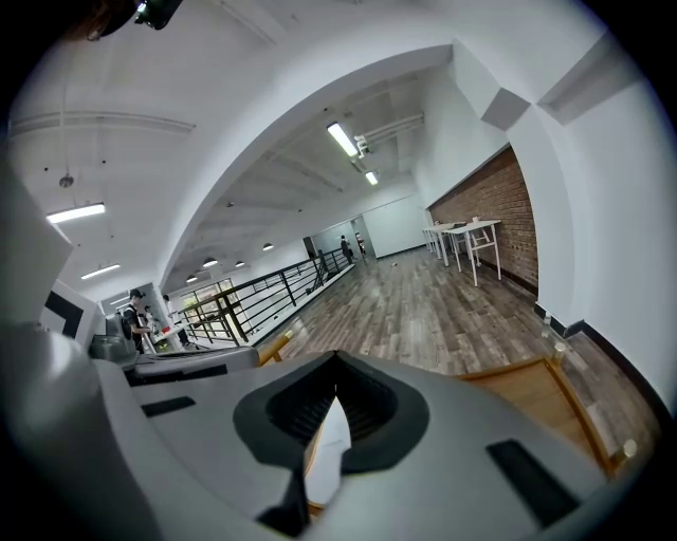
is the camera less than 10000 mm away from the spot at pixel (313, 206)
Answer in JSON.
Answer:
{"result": true}
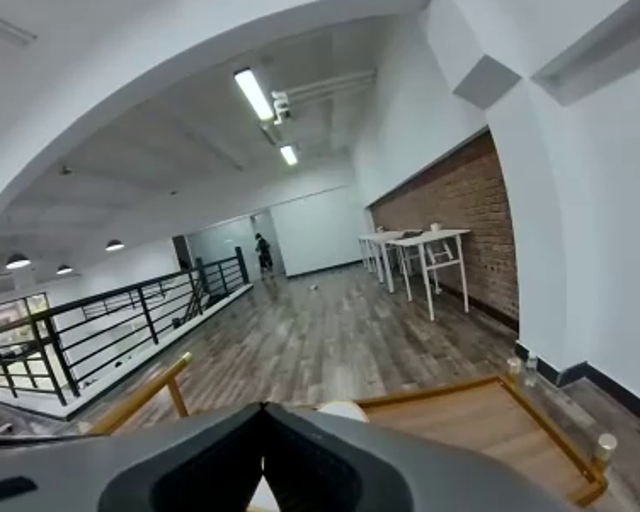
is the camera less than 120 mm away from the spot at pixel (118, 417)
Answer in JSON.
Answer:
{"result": false}
